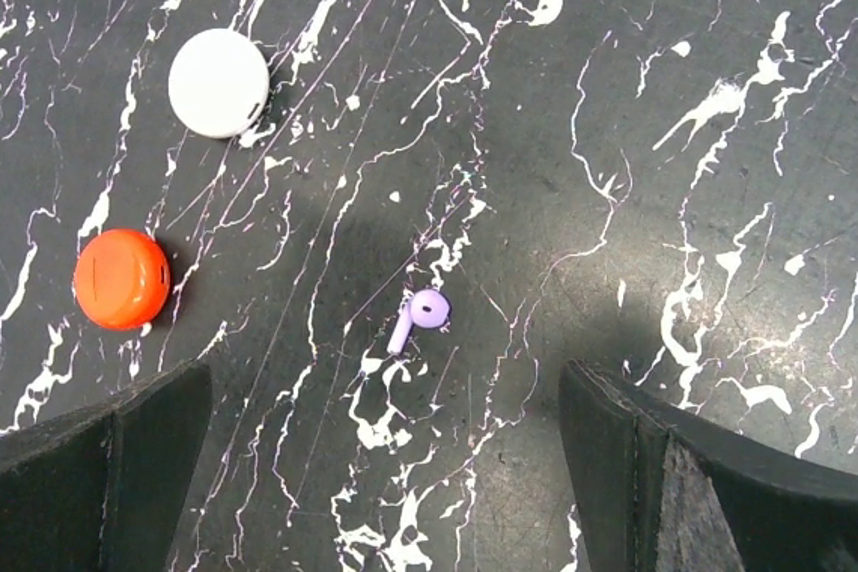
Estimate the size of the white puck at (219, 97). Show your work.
Real size ≈ 4.9 cm
Opposite edges: (219, 29), (219, 137)
Apparent size = 137 − 29 = 108 px
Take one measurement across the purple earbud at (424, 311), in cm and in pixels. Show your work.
Real size ≈ 2.7 cm
Opposite edges: (393, 331), (446, 298)
Apparent size = √((446 − 393)² + (331 − 298)²) = 62 px
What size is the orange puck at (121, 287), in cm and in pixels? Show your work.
Real size ≈ 4.8 cm
Opposite edges: (121, 229), (121, 328)
Apparent size = 328 − 229 = 99 px
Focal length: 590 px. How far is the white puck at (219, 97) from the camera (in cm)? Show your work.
Depth = focal length × real size ÷ apparent size = 590 × 4.9 ÷ 108 = 26.8 cm
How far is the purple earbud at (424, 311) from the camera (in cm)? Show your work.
Depth = focal length × real size ÷ apparent size = 590 × 2.7 ÷ 62 = 25.7 cm
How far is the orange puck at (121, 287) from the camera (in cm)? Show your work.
Depth = focal length × real size ÷ apparent size = 590 × 4.8 ÷ 99 = 28.6 cm
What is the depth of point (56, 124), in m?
0.325
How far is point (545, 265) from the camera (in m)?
0.237
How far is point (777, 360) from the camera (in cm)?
21.0
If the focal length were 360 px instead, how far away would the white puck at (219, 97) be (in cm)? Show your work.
Depth = focal length × real size ÷ apparent size = 360 × 4.9 ÷ 108 = 16.3 cm
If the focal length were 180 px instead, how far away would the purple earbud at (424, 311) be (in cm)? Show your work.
Depth = focal length × real size ÷ apparent size = 180 × 2.7 ÷ 62 = 7.8 cm
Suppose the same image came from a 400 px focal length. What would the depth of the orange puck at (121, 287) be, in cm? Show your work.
Depth = focal length × real size ÷ apparent size = 400 × 4.8 ÷ 99 = 19.4 cm
